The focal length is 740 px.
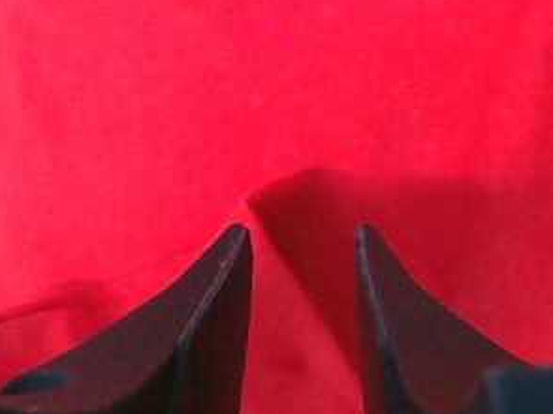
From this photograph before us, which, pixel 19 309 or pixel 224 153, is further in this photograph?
pixel 19 309

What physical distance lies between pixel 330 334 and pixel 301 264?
19 millimetres

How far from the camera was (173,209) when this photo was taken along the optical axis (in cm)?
21.7

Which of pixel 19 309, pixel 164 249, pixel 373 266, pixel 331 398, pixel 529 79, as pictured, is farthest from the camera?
pixel 19 309

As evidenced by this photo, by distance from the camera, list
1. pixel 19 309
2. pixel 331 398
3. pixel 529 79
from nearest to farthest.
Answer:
pixel 529 79 < pixel 331 398 < pixel 19 309

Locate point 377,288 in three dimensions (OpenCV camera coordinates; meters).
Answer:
(0.015, 0.012, 0.109)

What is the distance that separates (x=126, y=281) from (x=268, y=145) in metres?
0.064

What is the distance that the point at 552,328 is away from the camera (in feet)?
0.575

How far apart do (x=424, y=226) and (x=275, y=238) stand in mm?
38

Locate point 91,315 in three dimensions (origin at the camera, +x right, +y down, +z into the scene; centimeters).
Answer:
(-5.5, 3.2, 22.9)

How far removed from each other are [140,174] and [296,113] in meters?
0.054

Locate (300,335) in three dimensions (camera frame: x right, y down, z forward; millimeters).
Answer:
(6, 33, 195)

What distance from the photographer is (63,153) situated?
0.759 ft

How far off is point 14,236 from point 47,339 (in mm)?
37

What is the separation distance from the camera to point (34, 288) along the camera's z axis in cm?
24.5

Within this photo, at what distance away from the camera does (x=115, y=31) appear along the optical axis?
0.215 meters

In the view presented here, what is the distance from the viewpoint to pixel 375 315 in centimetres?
10.0

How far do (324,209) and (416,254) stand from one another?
0.027 meters

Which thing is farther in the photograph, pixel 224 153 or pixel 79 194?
pixel 79 194

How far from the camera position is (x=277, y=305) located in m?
0.195

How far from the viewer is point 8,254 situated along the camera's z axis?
248 mm

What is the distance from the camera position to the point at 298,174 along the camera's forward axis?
19.8 cm

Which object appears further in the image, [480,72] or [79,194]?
[79,194]
